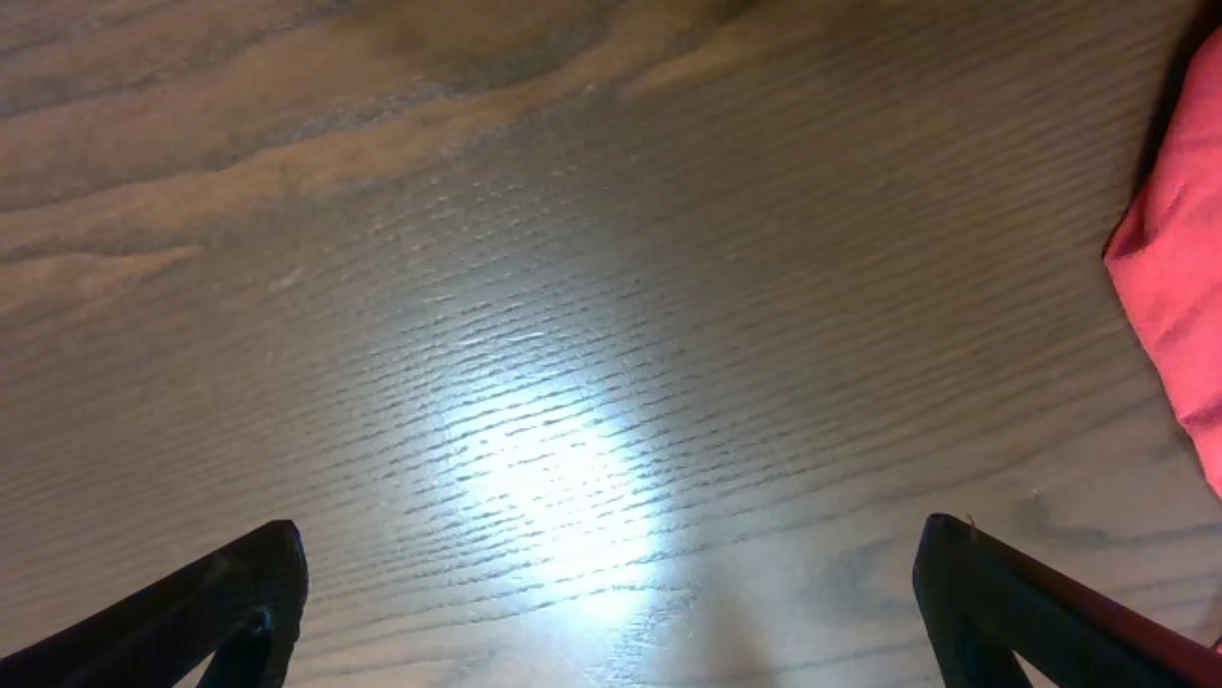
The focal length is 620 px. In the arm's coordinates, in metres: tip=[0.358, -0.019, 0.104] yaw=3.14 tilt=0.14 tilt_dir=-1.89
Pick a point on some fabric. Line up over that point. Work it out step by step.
Fabric: at (1165, 249)
Going straight down, the gripper lands at: (592, 343)
Error right in the picture: about 0.181 m
Error up in the picture: about 0.033 m
Picture right, in the arm's axes = (cos(yaw), sin(yaw)) = (cos(3.14), sin(3.14)) = (-1.000, 0.002)
Picture up, in the arm's axes = (-sin(yaw), cos(yaw)) = (-0.002, -1.000)
Move = error right * picture right + error up * picture up = 0.181 * (-1.000, 0.002) + 0.033 * (-0.002, -1.000) = (-0.181, -0.033) m
Target = tip + move = (0.358, -0.019) + (-0.181, -0.033) = (0.177, -0.052) m
Length of the move = sqrt((-0.181)^2 + (-0.033)^2) = 0.184 m
Already lined up (within 0.02 m)? 0.184 >= 0.02, so no
